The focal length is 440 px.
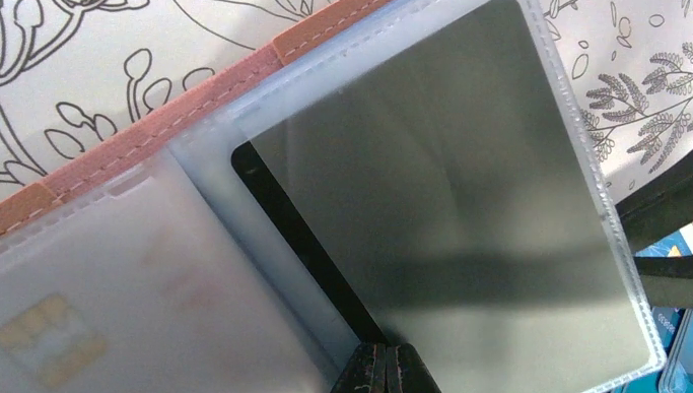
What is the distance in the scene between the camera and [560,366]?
9.2 cm

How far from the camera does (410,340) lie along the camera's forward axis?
9.2cm

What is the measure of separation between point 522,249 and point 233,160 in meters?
0.06

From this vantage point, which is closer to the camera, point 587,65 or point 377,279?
point 377,279

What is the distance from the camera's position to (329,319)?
89mm

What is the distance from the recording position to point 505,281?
8.5 cm

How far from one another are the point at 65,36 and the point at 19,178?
23 mm

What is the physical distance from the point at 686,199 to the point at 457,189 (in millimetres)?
58

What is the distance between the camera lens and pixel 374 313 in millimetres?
89

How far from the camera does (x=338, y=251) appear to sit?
0.276 ft

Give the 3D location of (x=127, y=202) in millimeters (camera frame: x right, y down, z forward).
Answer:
(-31, 1, 65)

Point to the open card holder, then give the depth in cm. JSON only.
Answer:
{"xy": [150, 139], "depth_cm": 7.7}

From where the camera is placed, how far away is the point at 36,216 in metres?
0.07

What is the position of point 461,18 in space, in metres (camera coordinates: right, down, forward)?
(0.018, -0.028, 0.070)

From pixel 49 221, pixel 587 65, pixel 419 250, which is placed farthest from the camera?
pixel 587 65

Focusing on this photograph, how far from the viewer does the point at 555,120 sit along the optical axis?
0.07 meters

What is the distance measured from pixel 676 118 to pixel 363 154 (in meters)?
0.13
